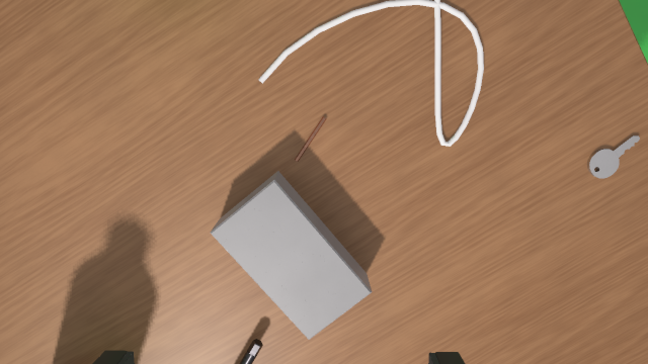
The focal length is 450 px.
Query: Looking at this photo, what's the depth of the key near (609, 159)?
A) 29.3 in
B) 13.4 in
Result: B)
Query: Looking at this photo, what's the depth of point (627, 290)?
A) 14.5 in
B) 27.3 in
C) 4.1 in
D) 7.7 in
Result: A)
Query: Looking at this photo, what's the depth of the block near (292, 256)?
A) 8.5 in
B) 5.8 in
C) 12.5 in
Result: C)
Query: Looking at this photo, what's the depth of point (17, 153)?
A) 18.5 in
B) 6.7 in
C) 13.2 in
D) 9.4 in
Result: C)
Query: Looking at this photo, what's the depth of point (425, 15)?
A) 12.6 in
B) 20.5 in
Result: A)
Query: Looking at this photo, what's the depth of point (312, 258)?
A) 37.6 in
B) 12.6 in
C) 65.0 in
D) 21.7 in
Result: B)
